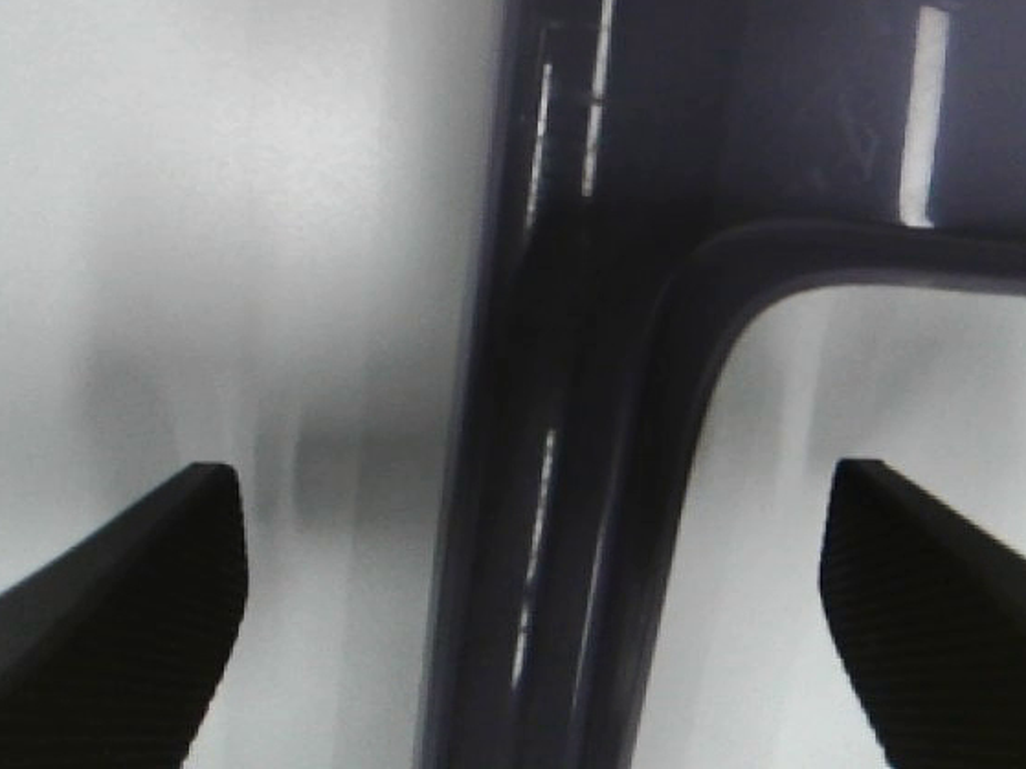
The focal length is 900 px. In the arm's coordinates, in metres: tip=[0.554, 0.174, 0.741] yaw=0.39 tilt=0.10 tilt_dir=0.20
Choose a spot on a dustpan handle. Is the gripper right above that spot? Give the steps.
Dustpan handle: at (558, 439)
Where the gripper would land: (512, 403)
Offset right in the picture ≈ 0.008 m
Offset up in the picture ≈ -0.008 m
Picture right, in the arm's axes = (cos(yaw), sin(yaw)) = (cos(0.39), sin(0.39)) = (0.925, 0.380)
Picture up, in the arm's axes = (-sin(yaw), cos(yaw)) = (-0.380, 0.925)
Move = offset right · picture right + offset up · picture up = 0.008 · (0.925, 0.380) + (-0.008) · (-0.380, 0.925) = (0.010, -0.004) m
Goal = tip + move = (0.554, 0.174) + (0.010, -0.004) = (0.564, 0.170) m
Distance to move = √(0.010² + (-0.004)²) = 0.011 m
Lined up (within 0.02 m)? 0.011 < 0.02, so yes
